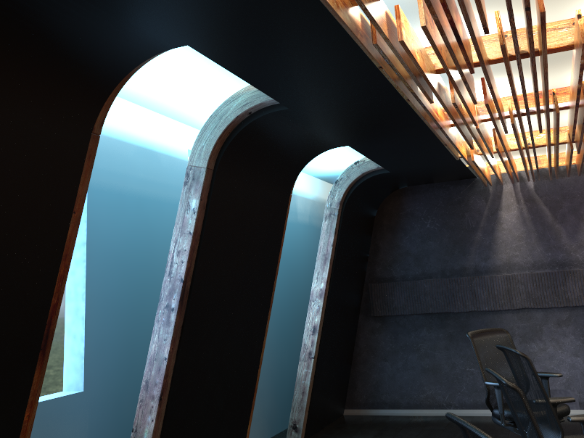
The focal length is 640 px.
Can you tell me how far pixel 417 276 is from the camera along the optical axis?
916 cm

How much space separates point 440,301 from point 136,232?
4710mm

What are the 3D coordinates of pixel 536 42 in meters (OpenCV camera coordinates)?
(1.59, -1.14, 4.03)

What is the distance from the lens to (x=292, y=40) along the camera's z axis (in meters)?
3.44

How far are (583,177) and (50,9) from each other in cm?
751

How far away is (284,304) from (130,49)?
614cm

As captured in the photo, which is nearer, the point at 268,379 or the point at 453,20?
the point at 453,20

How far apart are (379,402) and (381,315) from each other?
115 centimetres

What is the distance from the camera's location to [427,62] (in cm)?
396

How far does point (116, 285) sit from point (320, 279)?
2958 millimetres

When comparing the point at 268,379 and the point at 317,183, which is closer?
the point at 268,379

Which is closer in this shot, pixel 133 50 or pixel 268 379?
pixel 133 50

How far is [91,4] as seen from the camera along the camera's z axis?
9.32 feet

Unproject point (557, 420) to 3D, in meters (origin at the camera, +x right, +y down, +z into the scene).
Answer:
(1.69, 1.27, 4.32)

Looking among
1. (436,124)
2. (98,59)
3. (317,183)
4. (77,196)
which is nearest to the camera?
(98,59)

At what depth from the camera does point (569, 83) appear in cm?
640

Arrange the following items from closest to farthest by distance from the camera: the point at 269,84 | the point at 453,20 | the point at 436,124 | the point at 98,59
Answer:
the point at 453,20
the point at 98,59
the point at 269,84
the point at 436,124

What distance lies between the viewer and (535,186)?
8.65m

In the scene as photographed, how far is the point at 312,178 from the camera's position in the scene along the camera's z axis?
422 inches

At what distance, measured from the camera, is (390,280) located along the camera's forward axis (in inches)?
366

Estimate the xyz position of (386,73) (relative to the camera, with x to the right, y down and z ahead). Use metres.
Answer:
(0.57, -0.87, 3.74)

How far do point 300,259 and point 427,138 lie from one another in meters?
4.17

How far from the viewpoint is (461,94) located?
430 cm
